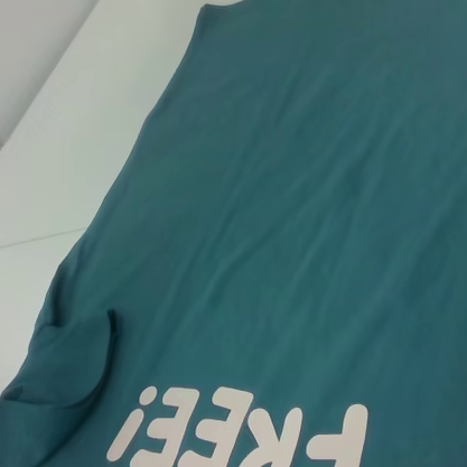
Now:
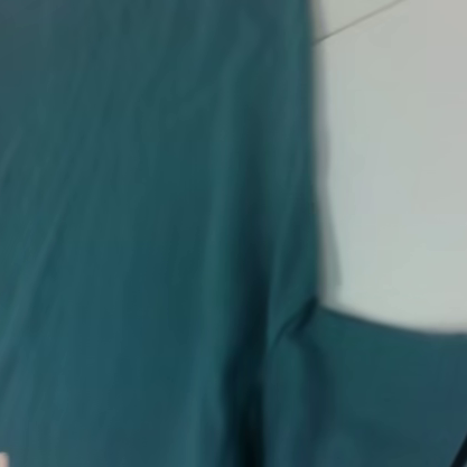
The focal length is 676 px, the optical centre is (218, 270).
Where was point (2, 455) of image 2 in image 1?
[363, 407]
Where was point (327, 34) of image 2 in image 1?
out of view
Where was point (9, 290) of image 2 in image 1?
[386, 249]
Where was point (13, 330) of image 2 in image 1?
[388, 289]
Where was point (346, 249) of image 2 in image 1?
out of view
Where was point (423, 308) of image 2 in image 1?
out of view
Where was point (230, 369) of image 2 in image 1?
out of view
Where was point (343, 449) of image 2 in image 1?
out of view
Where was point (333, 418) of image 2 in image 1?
out of view
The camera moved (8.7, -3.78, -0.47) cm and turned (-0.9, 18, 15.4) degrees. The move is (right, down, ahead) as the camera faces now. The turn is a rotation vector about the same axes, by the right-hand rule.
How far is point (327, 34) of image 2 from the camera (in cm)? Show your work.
In image 1: out of view, so can't triangulate
Depth ≈ 34.3 cm
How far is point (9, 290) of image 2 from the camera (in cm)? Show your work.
In image 1: (386, 249)
Lens distortion: small
With the camera's turn undone = (386, 249) rotated by (0.9, -18, -15.4) degrees = (160, 224)
Shift in x = 160 - 9 = 151 px
Pixels from centre = 160 - 218 = -58 px
Depth = (focal length * move right - pixels from centre * move ahead) / shift = (676 * 8.7 - (-58) * (-0.47)) / 151 = (5881.2 - 27.26) / 151 = 5853.94 / 151 = 38.8 cm
